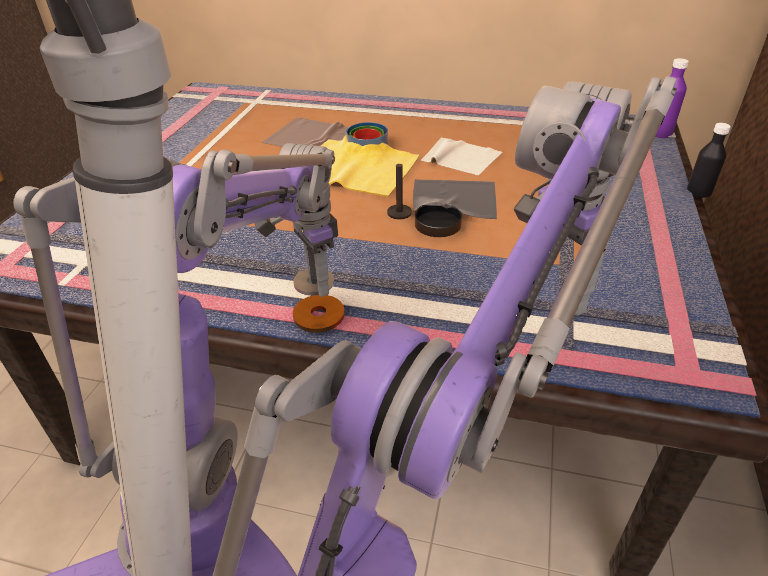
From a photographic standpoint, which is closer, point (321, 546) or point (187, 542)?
point (321, 546)

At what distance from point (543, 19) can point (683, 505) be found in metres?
1.750

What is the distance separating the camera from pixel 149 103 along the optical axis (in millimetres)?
306

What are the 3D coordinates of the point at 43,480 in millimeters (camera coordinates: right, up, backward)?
(-991, -560, -1702)

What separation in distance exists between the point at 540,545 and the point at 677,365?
2.442 ft

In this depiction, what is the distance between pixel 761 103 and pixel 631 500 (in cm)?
141.4

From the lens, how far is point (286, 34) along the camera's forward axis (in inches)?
96.32

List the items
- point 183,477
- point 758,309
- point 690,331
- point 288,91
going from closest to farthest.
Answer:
point 183,477 < point 690,331 < point 758,309 < point 288,91

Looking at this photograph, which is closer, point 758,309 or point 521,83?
point 758,309

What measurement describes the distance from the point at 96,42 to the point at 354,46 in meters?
2.316

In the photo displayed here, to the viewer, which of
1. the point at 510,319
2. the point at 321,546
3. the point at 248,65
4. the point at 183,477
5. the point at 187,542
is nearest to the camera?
the point at 321,546

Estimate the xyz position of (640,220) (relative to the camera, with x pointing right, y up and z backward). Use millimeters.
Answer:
(606, 159, -1381)

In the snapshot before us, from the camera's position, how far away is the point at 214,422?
0.717 meters

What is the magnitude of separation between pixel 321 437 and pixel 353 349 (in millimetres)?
1455

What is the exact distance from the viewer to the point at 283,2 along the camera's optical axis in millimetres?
2368

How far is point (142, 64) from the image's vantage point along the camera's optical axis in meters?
0.288

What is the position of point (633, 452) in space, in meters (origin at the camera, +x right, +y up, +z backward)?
(0.740, -0.488, -1.735)

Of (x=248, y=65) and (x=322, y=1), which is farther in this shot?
(x=248, y=65)

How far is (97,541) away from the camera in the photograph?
155.5 cm

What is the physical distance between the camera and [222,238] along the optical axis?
1357 millimetres

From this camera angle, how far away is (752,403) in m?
0.955

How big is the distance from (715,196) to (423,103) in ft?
4.172

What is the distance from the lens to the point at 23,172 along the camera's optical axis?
2696 millimetres
